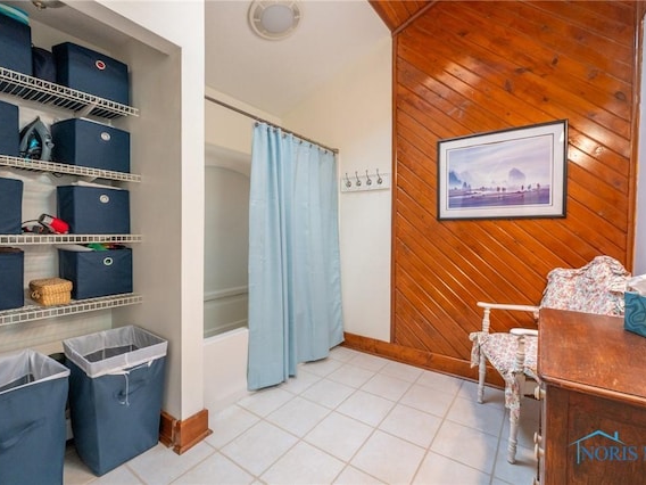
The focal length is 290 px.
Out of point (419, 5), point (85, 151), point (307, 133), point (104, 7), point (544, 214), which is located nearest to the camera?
point (104, 7)

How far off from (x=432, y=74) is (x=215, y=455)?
117 inches

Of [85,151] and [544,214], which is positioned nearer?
[85,151]

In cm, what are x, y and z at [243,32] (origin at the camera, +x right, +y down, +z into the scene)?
(-59, -157, 221)

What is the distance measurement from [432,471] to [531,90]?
7.94 ft

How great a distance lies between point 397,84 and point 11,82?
2429mm

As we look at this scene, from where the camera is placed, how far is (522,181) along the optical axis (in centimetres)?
202

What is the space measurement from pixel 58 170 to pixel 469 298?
262 cm

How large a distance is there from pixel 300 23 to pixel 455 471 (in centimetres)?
301

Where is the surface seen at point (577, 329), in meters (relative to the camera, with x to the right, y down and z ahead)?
(0.89, 0.30, 0.99)

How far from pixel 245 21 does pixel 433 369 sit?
304 cm

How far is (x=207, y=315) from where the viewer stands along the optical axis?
2.92 m

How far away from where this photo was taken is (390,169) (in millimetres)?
2585

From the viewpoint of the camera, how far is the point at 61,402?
1241 millimetres

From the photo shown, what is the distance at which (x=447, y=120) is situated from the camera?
2.30m

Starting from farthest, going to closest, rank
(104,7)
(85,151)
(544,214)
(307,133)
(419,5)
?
(307,133) → (419,5) → (544,214) → (85,151) → (104,7)

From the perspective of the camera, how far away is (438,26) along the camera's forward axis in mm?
2331

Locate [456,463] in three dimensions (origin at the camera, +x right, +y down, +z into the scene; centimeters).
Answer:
(67, 110, 142)

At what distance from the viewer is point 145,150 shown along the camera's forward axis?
1.67 meters

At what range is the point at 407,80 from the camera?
247 centimetres

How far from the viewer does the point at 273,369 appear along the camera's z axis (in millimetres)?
2126

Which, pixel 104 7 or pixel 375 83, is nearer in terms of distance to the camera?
pixel 104 7

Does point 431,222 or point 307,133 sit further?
point 307,133
